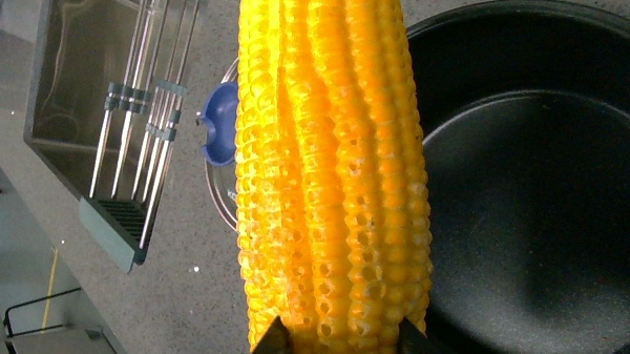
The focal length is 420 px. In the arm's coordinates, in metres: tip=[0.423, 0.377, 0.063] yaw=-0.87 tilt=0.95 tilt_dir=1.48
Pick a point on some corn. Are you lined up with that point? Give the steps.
Corn: at (334, 236)
Spot straight below the gripper: (327, 322)
Error right in the image ~ 0.009 m
Error up in the image ~ 0.020 m
Image right, in the arm's axes = (cos(yaw), sin(yaw)) = (cos(-0.87), sin(-0.87)) = (0.645, -0.764)
Image up, in the arm's axes = (-sin(yaw), cos(yaw)) = (0.764, 0.645)
Move = error right * image right + error up * image up = 0.009 * (0.645, -0.764) + 0.020 * (0.764, 0.645) = (0.021, 0.006) m
New position = tip + move = (0.423, 0.377) + (0.021, 0.006) = (0.444, 0.383) m
Length of the move = sqrt(0.021**2 + 0.006**2) = 0.022 m
Lined up (within 0.02 m)? 0.022 >= 0.02, so no
